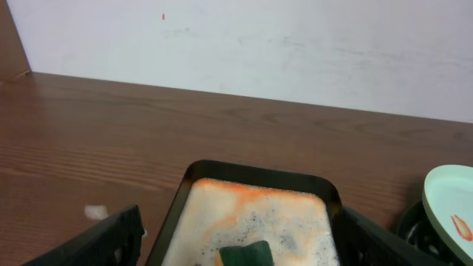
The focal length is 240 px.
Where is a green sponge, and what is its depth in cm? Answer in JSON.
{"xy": [252, 255], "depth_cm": 21.7}
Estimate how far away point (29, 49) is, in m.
0.567
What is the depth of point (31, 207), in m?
0.268
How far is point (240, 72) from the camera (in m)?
0.574
